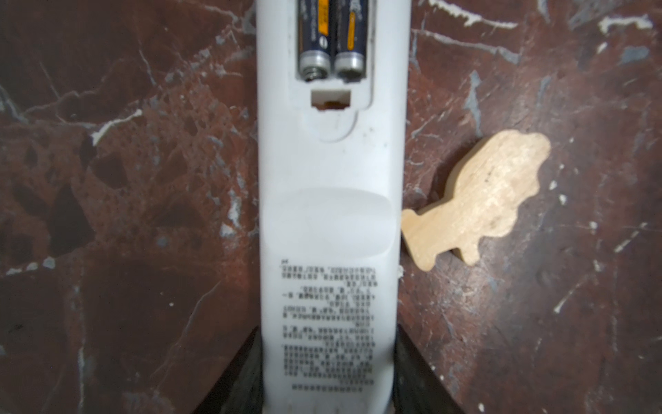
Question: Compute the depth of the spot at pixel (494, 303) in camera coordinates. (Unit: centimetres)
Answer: 9.2 centimetres

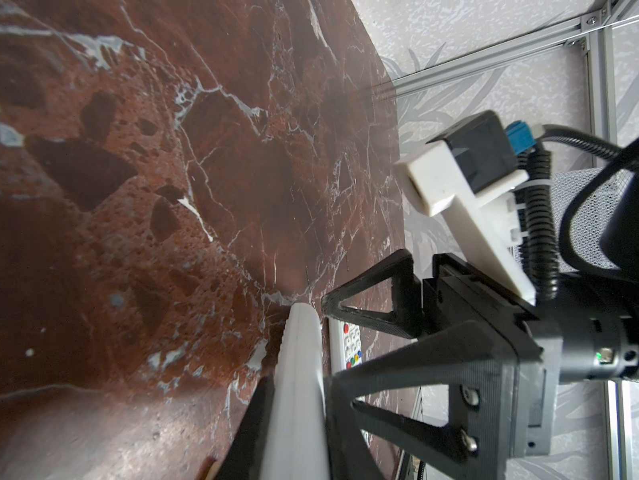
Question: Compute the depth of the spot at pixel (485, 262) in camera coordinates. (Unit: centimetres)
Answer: 15.1 centimetres

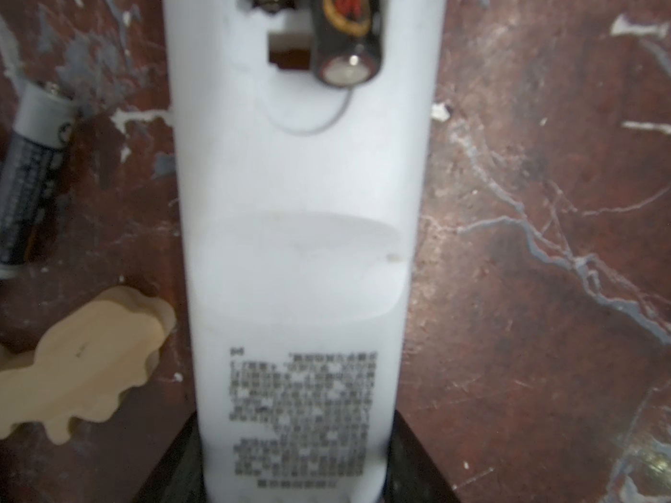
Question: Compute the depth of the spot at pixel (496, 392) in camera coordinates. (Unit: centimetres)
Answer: 10.3 centimetres

